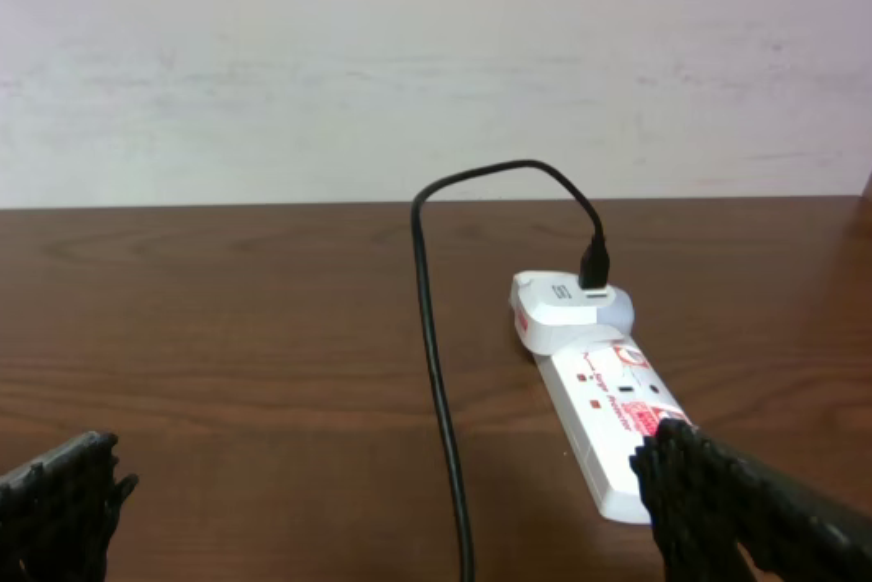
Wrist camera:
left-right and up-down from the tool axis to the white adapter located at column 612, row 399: Right by 5.5 inches, down by 4.5 inches
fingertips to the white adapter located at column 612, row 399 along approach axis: 6.9 inches
